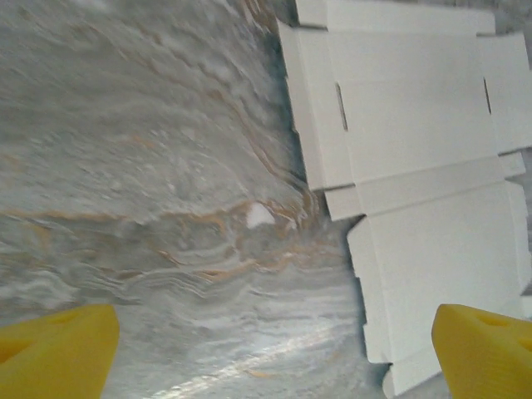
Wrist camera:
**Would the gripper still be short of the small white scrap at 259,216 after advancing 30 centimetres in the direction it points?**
no

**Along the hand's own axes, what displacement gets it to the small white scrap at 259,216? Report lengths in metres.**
left 0.010, down 0.042 and forward 0.141

